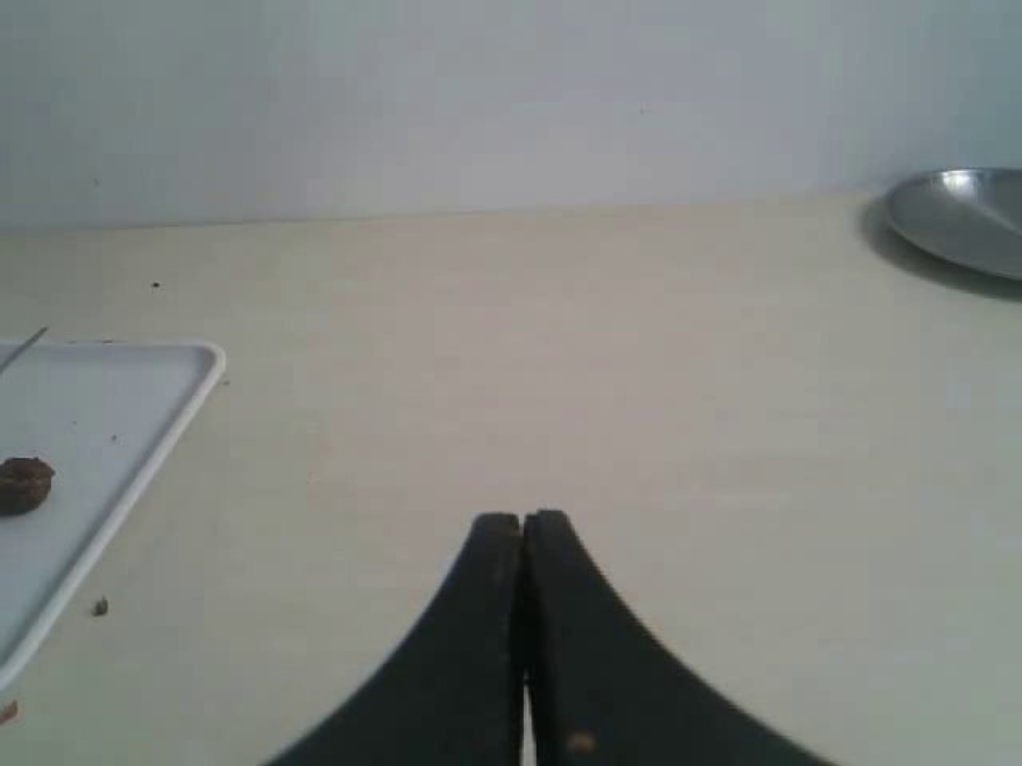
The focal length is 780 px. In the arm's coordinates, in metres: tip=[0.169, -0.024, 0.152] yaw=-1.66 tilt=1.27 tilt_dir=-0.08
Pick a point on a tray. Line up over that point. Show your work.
Tray: pixel (104, 407)
Spot straight below the gripper: below the picture
Error right in the picture ≈ -0.240 m
Error up in the picture ≈ 0.275 m
Picture right, in the arm's axes = (cos(yaw), sin(yaw)) = (cos(-1.66), sin(-1.66)) = (-0.089, -0.996)
Picture up, in the arm's axes = (-sin(yaw), cos(yaw)) = (0.996, -0.089)
Move = error right · picture right + error up · picture up = -0.240 · (-0.089, -0.996) + 0.275 · (0.996, -0.089) = (0.295, 0.215) m
Goal = tip + move = (0.169, -0.024) + (0.295, 0.215) = (0.464, 0.191) m
Length of the move = √(0.295² + 0.215²) = 0.365 m
Lined up before the move (within 0.02 m)? 0.365 ≥ 0.02, so no
